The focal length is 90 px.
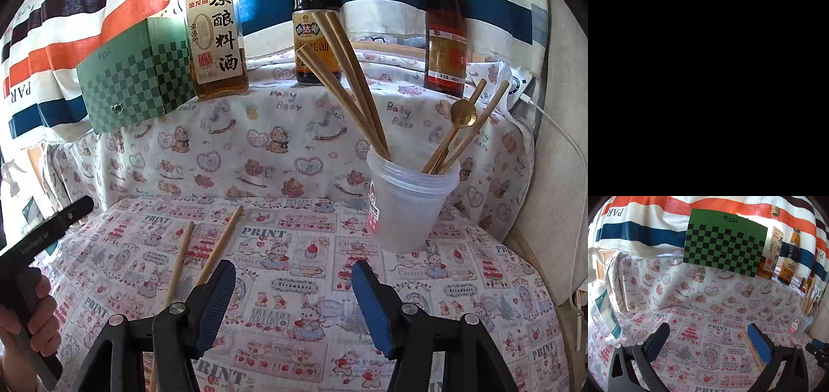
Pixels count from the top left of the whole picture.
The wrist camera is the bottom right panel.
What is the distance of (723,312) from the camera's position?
0.947 feet

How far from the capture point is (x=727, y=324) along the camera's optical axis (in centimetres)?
25.6

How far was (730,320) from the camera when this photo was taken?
0.275 metres

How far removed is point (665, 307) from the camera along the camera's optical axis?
0.926 ft

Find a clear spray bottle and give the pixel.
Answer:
(603, 310)

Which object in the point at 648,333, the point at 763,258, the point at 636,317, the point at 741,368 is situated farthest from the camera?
the point at 636,317

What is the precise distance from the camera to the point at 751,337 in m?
0.096

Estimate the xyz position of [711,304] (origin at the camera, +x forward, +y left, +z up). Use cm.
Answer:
(27.0, -1.0, -2.3)

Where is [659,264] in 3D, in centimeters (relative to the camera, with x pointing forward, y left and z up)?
(22.3, 13.5, 8.9)

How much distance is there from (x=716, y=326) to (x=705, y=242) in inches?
8.27

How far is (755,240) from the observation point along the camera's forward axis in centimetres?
15.4

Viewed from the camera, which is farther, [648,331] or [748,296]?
[748,296]

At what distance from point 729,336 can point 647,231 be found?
38.7 centimetres

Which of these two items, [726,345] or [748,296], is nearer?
[726,345]

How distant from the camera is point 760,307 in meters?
0.262

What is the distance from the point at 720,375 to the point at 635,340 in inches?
7.91

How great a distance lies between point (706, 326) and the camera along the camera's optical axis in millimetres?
238

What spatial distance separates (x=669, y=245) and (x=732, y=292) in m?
0.239
